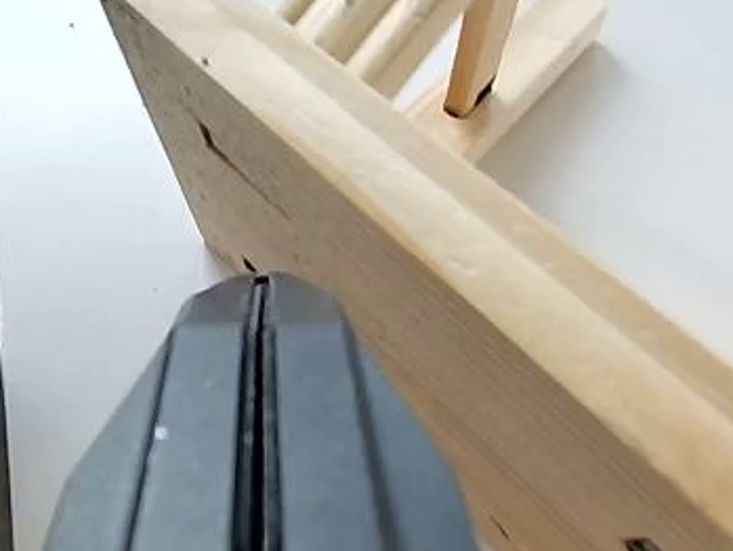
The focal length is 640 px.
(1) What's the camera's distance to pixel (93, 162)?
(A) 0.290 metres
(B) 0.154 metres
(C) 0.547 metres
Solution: A
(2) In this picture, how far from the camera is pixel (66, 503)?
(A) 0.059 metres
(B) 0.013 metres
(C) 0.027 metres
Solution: A
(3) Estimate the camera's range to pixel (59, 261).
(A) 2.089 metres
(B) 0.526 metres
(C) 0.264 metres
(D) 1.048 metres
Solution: C
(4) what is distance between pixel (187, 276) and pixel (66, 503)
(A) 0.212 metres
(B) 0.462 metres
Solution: A
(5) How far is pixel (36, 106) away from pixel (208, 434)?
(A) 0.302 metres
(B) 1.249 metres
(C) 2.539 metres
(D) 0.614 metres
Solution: A
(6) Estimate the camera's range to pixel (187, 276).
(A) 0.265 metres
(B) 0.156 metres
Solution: A
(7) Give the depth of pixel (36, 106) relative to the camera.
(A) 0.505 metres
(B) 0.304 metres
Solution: B
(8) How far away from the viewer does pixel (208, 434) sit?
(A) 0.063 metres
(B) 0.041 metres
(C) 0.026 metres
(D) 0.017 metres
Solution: A
